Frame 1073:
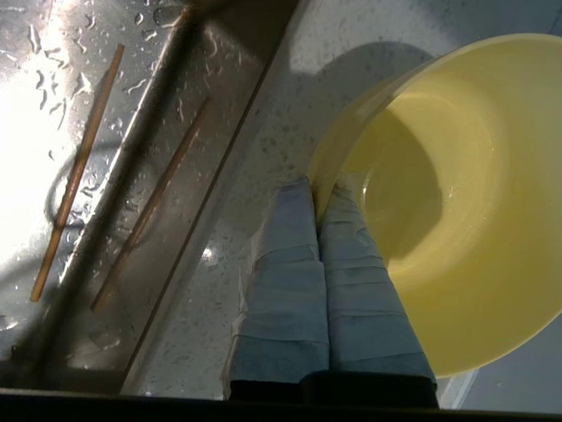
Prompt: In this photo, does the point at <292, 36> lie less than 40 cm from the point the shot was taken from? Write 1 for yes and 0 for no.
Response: 1

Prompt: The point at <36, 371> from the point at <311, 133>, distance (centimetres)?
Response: 35.3 cm

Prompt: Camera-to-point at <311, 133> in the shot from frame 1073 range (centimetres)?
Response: 18.4 cm

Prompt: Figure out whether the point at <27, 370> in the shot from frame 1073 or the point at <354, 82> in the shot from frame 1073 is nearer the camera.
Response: the point at <354, 82> in the shot from frame 1073

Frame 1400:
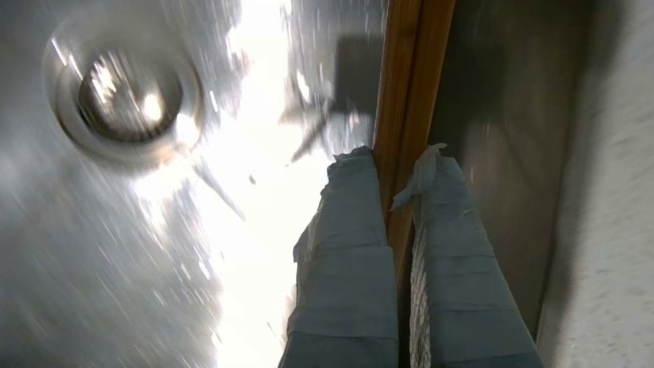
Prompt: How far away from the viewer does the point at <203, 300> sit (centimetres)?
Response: 38.1 cm

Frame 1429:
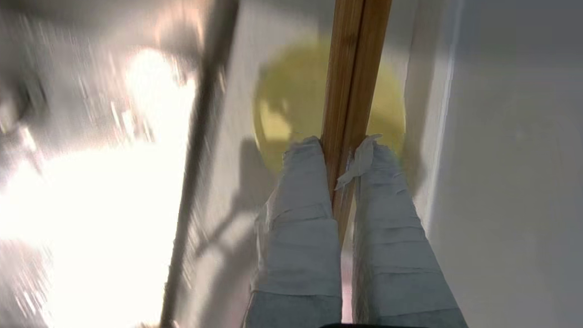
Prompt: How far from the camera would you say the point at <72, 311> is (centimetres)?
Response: 44.7 cm

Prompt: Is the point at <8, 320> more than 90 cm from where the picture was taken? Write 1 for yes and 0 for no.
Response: 0

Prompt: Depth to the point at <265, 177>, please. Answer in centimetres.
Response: 31.1 cm

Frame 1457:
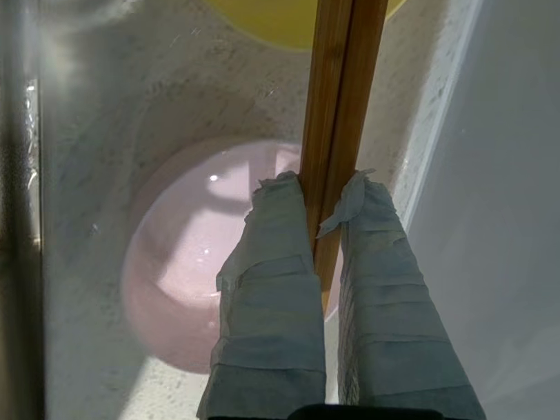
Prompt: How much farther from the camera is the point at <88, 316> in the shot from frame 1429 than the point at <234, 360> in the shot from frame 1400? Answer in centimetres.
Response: 6.6 cm

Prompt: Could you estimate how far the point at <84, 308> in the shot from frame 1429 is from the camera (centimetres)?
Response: 45.1 cm

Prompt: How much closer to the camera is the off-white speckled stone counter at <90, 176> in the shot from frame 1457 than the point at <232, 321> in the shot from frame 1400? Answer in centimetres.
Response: 18.2 cm

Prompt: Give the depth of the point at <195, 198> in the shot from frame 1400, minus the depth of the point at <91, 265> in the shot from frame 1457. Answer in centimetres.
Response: 15.7 cm

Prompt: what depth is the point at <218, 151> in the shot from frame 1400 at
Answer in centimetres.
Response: 36.9 cm

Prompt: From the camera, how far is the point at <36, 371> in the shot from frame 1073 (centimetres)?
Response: 34.9 cm

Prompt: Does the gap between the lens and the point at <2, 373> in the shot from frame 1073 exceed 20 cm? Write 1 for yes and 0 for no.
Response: 1

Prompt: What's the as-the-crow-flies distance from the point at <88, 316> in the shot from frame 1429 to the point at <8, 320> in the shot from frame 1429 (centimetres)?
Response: 8.3 cm

